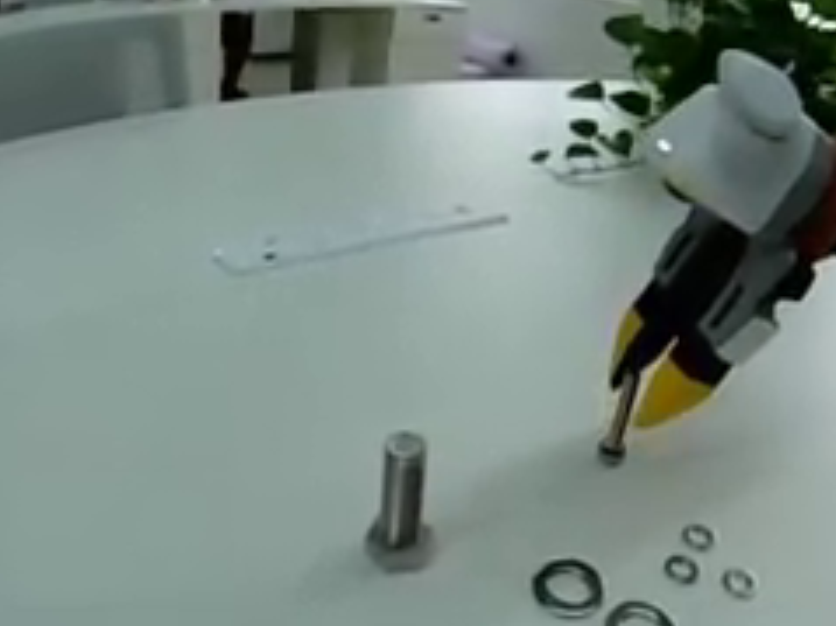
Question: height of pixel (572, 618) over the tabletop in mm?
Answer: roughly 0 mm

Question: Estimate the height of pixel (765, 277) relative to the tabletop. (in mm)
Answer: roughly 143 mm

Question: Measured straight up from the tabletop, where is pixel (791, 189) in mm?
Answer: roughly 194 mm

